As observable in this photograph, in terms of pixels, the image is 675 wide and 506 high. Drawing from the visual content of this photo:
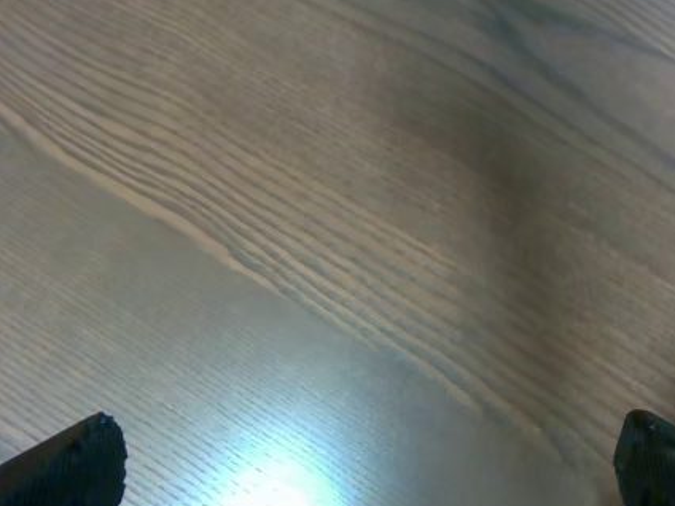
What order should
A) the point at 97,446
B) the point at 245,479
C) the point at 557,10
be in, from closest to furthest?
1. the point at 97,446
2. the point at 245,479
3. the point at 557,10

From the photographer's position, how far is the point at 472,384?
13.53 inches

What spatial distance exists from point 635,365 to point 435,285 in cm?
14.6

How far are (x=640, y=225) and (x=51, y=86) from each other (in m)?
0.43

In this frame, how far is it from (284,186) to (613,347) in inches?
9.91

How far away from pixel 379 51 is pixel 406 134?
0.07 m

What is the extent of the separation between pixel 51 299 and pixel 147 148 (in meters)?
0.12

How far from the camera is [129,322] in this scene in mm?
362

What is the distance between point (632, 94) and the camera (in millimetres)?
360

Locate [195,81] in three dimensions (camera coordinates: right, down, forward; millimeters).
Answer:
(-103, -124, 379)

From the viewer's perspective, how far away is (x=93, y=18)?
0.39 metres

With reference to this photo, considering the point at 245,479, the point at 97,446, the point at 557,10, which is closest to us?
the point at 97,446

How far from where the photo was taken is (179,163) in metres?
0.37

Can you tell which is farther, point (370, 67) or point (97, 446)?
point (370, 67)

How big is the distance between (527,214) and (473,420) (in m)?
0.15

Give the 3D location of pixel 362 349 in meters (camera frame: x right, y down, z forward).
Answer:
(0.017, 0.065, 0.351)

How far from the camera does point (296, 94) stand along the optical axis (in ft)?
1.23

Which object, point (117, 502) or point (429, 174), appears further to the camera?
point (429, 174)

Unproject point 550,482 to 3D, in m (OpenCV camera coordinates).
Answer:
(0.141, 0.153, 0.334)

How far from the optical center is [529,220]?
35.4 centimetres

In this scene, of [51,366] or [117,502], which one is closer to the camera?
[117,502]

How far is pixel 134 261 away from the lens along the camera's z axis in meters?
0.37

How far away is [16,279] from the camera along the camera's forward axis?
370mm
